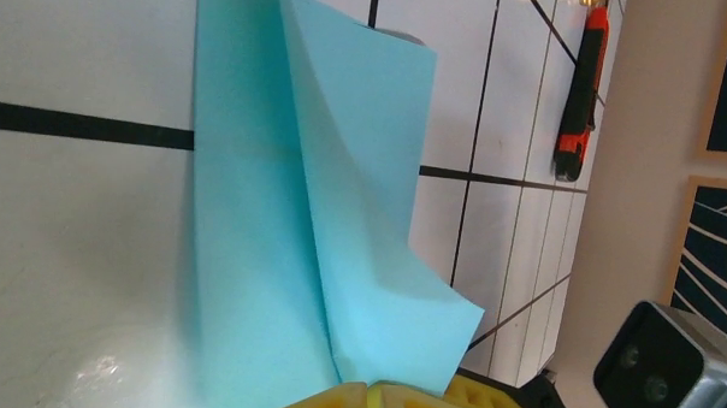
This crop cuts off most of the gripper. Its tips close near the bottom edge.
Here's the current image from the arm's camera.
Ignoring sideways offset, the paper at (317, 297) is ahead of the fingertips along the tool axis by 5 centimeters.
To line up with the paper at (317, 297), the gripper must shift left.
